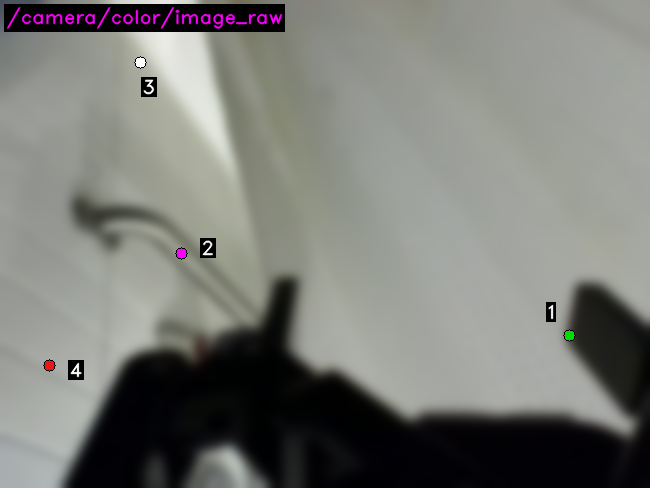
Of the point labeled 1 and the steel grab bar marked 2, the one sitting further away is the steel grab bar marked 2.
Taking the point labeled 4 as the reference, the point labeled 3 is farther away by 791 millimetres.
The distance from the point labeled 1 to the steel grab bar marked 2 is 633 millimetres.
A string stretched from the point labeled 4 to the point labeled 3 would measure 995 millimetres.
